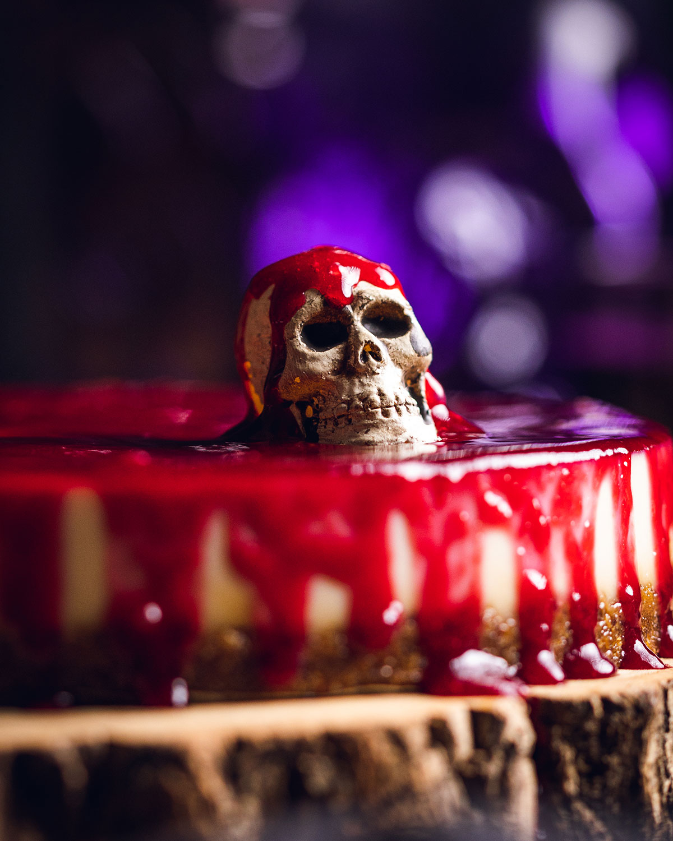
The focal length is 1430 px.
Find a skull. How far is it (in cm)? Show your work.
Location: (335, 351)
Endpoints: (262, 270), (419, 442)
Span in pixels = √((419 - 262)² + (442 - 270)²) = 233 px
Actual span ≈ 6.0 cm
Depth = focal length × actual span / span in pixels = 1430 × 6.0 / 233 = 36.8 cm
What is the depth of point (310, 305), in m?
0.367
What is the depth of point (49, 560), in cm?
34.7
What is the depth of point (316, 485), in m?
0.349
